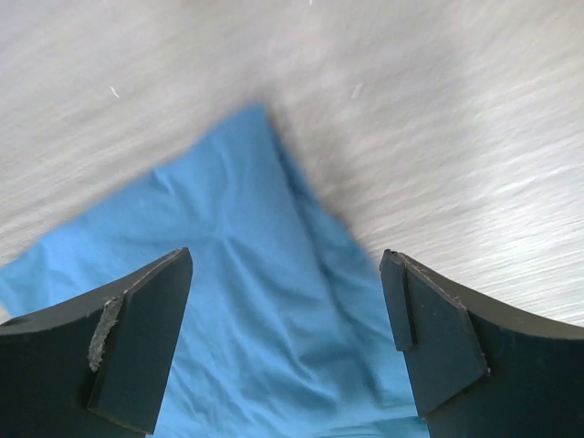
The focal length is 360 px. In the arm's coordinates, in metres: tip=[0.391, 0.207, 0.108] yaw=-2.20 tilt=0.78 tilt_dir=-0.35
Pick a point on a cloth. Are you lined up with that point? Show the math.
Cloth: pixel (286, 353)
Going straight down, the gripper lands at: (324, 230)
Offset right in the image ≈ -0.021 m
Offset up in the image ≈ -0.078 m
Image right, in the arm's axes = (cos(yaw), sin(yaw)) = (cos(-2.20), sin(-2.20)) = (-0.589, -0.808)
Image up, in the arm's axes = (-sin(yaw), cos(yaw)) = (0.808, -0.589)
Move = offset right · image right + offset up · image up = -0.021 · (-0.589, -0.808) + (-0.078) · (0.808, -0.589) = (-0.051, 0.063) m
New position = tip + move = (0.391, 0.207) + (-0.051, 0.063) = (0.340, 0.270) m
Distance to move = √((-0.051)² + 0.063²) = 0.081 m
Lined up (within 0.02 m)? 0.081 ≥ 0.02, so no
